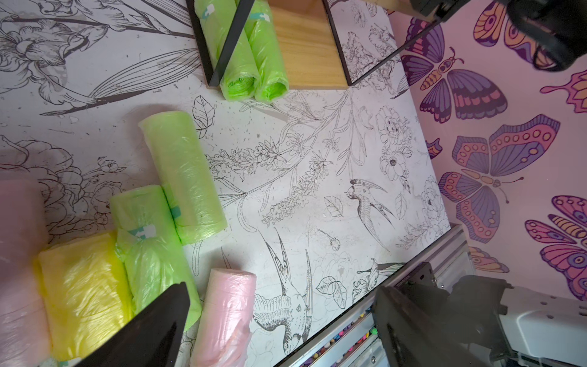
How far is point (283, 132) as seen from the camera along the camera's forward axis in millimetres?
338

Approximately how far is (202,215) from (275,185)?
0.411ft

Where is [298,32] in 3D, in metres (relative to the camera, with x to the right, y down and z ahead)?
(0.009, -0.262, 0.378)

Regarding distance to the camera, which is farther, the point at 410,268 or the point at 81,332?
the point at 410,268

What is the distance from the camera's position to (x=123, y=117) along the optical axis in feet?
0.739

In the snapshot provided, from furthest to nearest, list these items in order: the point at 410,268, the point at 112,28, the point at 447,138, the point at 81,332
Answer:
the point at 447,138, the point at 410,268, the point at 112,28, the point at 81,332

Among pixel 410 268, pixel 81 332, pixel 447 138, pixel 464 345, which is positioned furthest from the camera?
pixel 447 138

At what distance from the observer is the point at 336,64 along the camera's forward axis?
0.422 metres

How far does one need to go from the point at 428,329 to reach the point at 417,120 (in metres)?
0.620

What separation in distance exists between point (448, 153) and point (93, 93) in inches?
29.27

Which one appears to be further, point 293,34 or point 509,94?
point 509,94

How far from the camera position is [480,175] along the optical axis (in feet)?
1.780

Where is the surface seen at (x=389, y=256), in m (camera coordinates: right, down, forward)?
(0.190, 0.136, 0.425)

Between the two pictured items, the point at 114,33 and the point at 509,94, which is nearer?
the point at 114,33

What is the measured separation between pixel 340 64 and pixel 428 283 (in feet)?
1.552

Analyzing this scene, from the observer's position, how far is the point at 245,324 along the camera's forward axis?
0.217m

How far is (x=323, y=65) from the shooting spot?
1.314 ft

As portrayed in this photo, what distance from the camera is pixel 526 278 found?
517 mm

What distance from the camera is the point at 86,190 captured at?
0.199 metres

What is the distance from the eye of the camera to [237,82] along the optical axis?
0.266 meters

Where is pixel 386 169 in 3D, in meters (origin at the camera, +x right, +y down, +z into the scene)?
(0.205, -0.029, 0.468)

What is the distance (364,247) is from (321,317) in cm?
14.1

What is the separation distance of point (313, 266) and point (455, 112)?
0.541 metres
